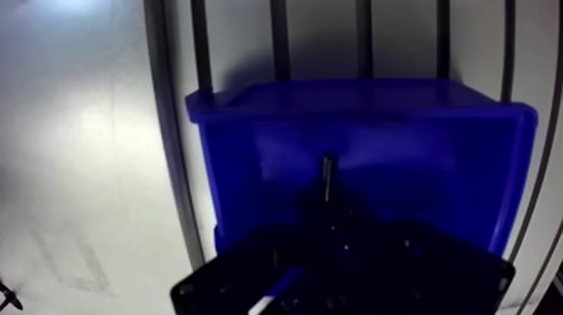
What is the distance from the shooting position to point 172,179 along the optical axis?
220 mm

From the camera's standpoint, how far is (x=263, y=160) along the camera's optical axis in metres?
0.211

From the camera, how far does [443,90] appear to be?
0.144 meters

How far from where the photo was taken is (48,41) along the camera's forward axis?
0.190 metres

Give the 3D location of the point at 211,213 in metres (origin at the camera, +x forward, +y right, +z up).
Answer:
(0.238, -0.043, -0.040)

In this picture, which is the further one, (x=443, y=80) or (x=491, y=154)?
(x=443, y=80)

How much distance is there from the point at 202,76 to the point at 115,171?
0.101 metres

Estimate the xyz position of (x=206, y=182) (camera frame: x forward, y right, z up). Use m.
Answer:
(0.227, -0.045, -0.015)

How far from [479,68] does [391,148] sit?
8.0 cm

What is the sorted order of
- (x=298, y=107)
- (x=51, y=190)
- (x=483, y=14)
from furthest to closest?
(x=51, y=190) > (x=483, y=14) > (x=298, y=107)

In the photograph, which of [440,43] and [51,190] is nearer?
[440,43]

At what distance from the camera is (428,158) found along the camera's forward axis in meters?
0.189

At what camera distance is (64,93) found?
20.6cm

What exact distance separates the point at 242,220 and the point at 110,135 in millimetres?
114

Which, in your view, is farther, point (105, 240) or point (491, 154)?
point (105, 240)

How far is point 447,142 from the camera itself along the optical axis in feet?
0.597

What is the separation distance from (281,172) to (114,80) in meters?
0.130

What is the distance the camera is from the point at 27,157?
0.238 meters

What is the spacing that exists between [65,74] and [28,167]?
114 millimetres

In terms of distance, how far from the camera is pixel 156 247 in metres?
0.251

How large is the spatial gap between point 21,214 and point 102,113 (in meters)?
0.191

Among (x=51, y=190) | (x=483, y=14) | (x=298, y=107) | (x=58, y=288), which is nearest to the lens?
(x=298, y=107)

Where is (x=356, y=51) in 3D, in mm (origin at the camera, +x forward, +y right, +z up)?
(176, 51, 64)
